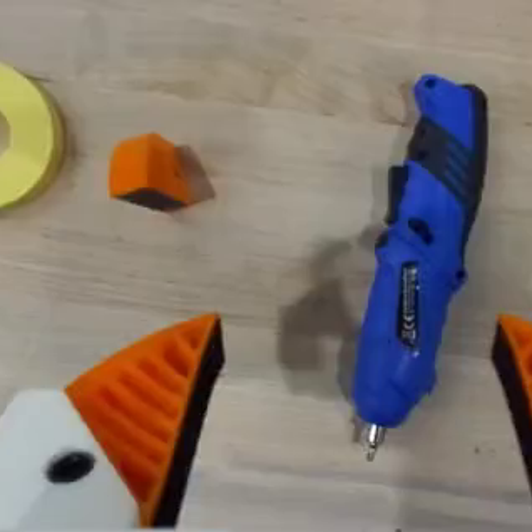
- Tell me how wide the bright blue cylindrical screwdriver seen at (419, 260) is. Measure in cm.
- Roughly 5.4 cm
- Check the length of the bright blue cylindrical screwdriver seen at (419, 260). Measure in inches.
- Roughly 7.9 in
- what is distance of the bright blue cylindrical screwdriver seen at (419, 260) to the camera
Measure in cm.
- Roughly 34.6 cm
